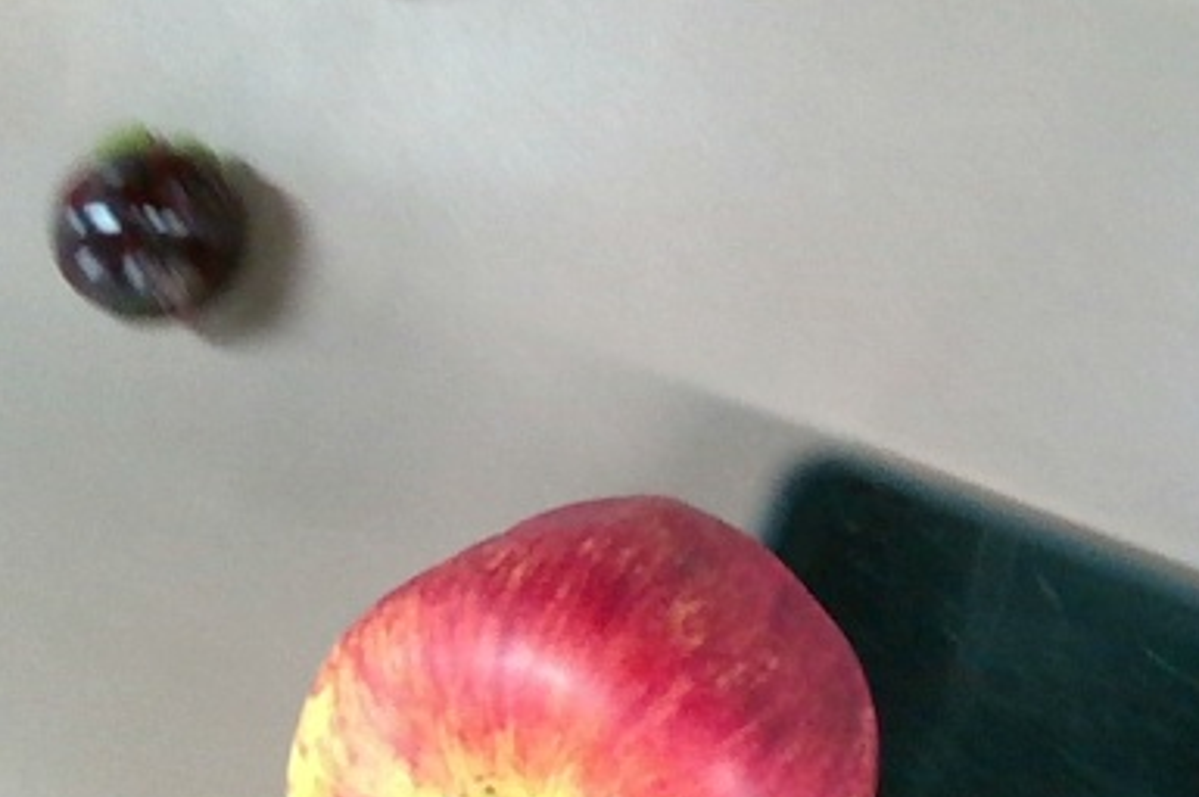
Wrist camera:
Question: Estimate the dark purple fruit at [151, 228]'s real width, not how big it looks in the image. Give it in m.
Answer: 0.059 m

